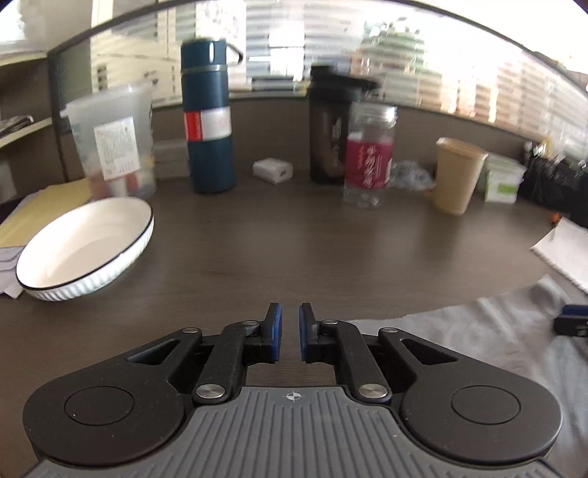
The spot at (236, 120) or the spot at (307, 249): which one is farther away from the camera?
The spot at (236, 120)
How far apart are the spot at (296, 300) and the spot at (442, 90) in real space, point to point in mm?
486 millimeters
I need to know which of the spot at (296, 300) and the spot at (296, 138) is farther from the camera.
The spot at (296, 138)
Is the spot at (165, 73) or the spot at (180, 304) the nearer one?
The spot at (180, 304)
What distance is there between the spot at (307, 249) and the spot at (236, 120) in mm?
301 millimeters
Please tell me the depth of the spot at (442, 90) as seen from the camera. (in mm)
411 millimeters
distance the spot at (180, 304) and the spot at (165, 73)
(in mm)
457 millimeters
